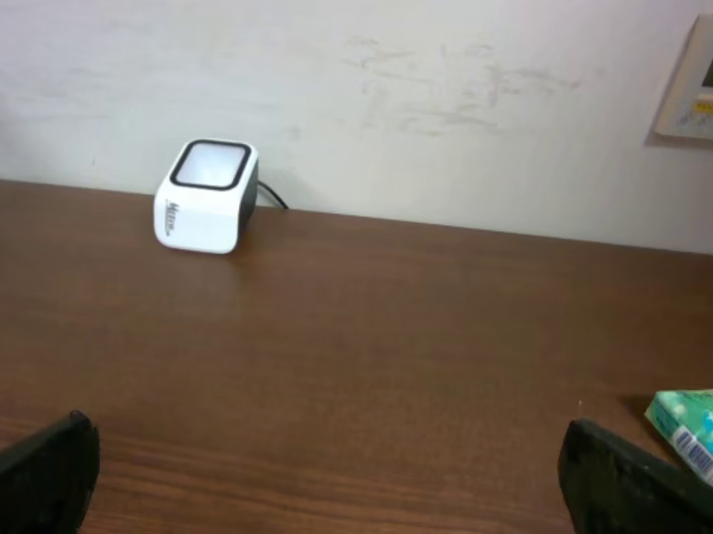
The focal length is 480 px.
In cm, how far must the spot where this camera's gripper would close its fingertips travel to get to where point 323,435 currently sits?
23.0

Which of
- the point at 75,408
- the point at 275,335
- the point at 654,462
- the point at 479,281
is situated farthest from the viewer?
the point at 479,281

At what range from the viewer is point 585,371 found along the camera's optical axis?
399mm

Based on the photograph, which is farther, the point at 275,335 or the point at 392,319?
the point at 392,319

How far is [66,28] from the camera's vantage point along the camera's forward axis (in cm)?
54.2

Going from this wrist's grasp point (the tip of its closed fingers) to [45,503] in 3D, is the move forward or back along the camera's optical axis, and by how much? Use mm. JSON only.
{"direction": "back", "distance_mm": 19}

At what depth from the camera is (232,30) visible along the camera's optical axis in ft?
1.77

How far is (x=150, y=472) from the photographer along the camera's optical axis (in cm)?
27.2

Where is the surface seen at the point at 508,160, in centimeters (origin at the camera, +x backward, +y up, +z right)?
(-60.4, 13.1, 18.6)

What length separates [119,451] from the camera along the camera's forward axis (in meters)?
0.28

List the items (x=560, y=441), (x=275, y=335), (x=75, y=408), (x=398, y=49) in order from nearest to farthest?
(x=75, y=408) → (x=560, y=441) → (x=275, y=335) → (x=398, y=49)

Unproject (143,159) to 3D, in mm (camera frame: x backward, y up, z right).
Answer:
(-614, 141, -280)

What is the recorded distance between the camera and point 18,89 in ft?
1.89

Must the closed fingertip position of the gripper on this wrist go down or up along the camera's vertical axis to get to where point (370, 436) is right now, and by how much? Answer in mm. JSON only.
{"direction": "down", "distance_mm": 76}

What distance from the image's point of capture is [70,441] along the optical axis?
0.08m

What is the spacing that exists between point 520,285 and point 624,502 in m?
0.46

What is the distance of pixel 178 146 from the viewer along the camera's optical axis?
1.984 ft

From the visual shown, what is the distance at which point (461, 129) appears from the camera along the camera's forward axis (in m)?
0.59

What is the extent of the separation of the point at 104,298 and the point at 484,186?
0.46 m

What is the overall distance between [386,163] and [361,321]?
0.26 metres

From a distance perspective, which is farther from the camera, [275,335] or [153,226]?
[153,226]

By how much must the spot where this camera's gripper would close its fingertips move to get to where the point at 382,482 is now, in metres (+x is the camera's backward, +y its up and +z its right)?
(-0.191, -0.093, 0.021)

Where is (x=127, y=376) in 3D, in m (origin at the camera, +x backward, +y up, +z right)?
(-0.335, -0.078, -0.165)

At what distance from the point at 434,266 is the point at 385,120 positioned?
19.0cm

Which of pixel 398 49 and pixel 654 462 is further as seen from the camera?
pixel 398 49

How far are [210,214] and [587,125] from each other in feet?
1.47

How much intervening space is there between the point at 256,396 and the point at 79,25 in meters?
0.50
